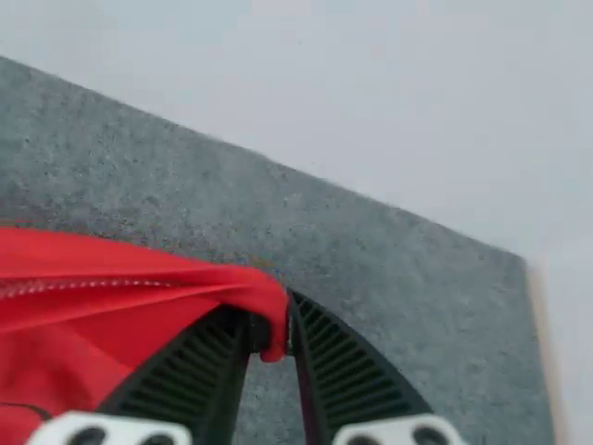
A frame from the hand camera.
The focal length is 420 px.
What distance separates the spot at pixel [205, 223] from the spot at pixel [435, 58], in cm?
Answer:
~24.2 centimetres
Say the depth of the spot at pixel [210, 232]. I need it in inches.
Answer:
~15.2 inches
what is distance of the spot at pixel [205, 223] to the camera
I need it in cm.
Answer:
~38.9 centimetres
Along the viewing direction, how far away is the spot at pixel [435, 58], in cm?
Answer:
~33.6 centimetres
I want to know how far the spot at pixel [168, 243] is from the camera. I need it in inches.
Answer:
~14.5 inches
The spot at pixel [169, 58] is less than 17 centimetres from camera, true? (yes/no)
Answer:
no
